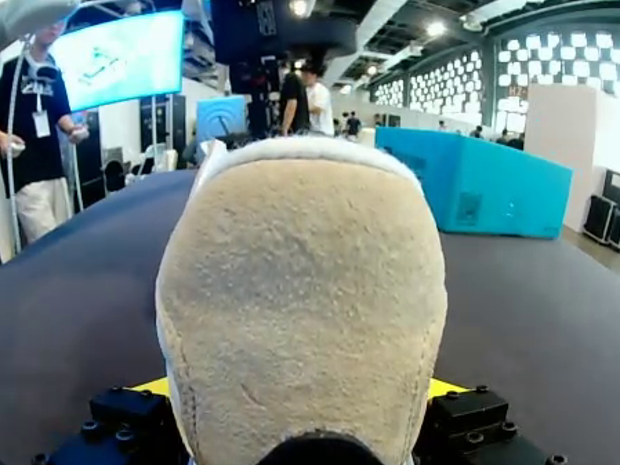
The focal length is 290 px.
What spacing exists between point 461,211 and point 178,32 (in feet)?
6.707

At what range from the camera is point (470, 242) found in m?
0.357

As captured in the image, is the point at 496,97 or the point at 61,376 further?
the point at 496,97

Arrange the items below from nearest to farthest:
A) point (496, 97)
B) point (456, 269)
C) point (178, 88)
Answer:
1. point (456, 269)
2. point (178, 88)
3. point (496, 97)

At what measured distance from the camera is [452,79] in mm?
5682

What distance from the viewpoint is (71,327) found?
0.517 feet

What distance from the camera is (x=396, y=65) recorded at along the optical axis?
648.8 cm

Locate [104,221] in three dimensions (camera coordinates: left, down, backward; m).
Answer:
(0.340, -0.029, -0.397)

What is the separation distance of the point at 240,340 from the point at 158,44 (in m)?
2.146

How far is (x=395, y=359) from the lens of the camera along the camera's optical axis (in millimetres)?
58

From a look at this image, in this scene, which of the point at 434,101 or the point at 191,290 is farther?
the point at 434,101

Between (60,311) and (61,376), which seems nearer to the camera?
(61,376)

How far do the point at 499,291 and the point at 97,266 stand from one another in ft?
1.359

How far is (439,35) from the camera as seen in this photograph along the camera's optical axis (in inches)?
195.55

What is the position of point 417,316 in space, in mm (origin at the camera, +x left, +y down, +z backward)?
(-25, 19, -61)

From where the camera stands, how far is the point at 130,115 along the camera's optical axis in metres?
3.542

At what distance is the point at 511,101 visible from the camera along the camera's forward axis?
4716mm

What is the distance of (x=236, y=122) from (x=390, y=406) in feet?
10.253

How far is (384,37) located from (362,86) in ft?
4.781

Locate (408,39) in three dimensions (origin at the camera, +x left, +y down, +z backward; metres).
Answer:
(-2.356, -4.743, -5.618)

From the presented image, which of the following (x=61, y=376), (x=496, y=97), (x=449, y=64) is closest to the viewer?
(x=61, y=376)

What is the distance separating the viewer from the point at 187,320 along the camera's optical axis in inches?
2.30

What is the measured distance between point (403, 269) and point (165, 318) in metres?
0.056
